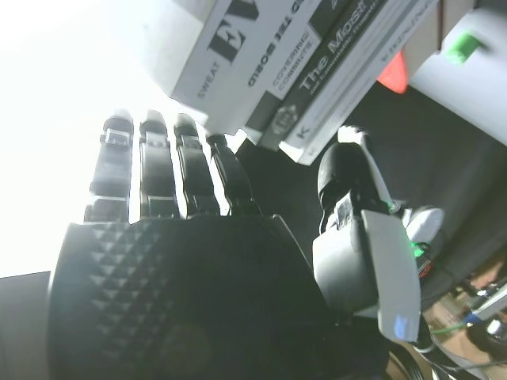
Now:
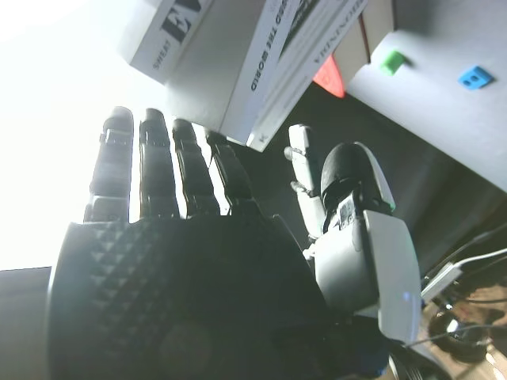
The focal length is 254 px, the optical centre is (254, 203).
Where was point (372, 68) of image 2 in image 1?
[441, 56]
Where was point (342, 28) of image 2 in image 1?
[419, 16]
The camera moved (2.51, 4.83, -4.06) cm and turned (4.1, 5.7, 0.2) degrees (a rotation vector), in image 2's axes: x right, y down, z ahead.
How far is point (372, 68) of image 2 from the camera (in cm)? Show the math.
Match in image 1: (441, 56)
Lens distortion: too large to triangulate
Depth by eye ≈ 42.7 cm
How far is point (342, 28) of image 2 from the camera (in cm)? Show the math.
Match in image 1: (419, 16)
Lens distortion: too large to triangulate
Depth by eye ≈ 28.2 cm
